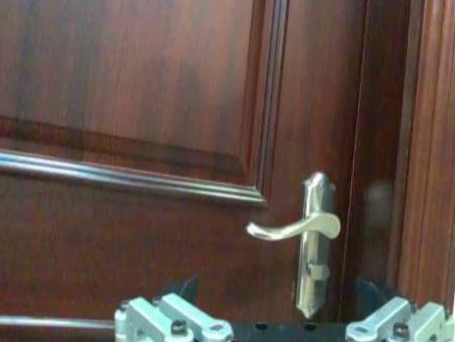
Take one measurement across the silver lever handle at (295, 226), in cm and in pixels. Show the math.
Actual size ≈ 12.1 cm
Endpoints: (246, 228), (340, 225)
Size in the image = √((340 − 246)² + (228 − 225)²) = 94 px
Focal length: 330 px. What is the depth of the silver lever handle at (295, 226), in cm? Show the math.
Depth = focal length × actual size / size in the image = 330 × 12.1 / 94 = 42.5 cm
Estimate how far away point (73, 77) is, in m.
0.389
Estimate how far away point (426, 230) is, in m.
0.368
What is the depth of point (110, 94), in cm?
39.9
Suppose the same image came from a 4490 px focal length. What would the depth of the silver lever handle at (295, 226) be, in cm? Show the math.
Depth = focal length × actual size / size in the image = 4490 × 12.1 / 94 = 578.0 cm
